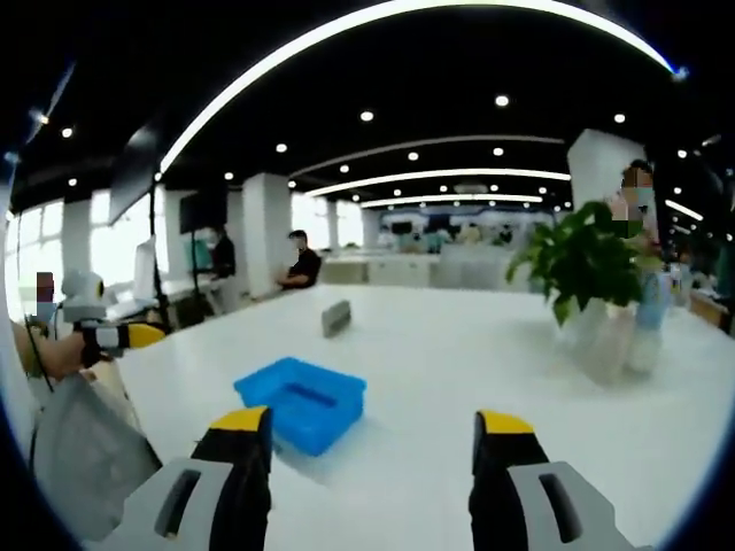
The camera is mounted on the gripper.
camera range to pixel [227, 383] (inches): 15.2
Distance (pixel [227, 383], pixel [284, 200]) (inches): 160.2
distant one of pixel [252, 418], pixel [284, 200]: pixel [284, 200]
lens-to-pixel [497, 274] distance (inches): 58.4
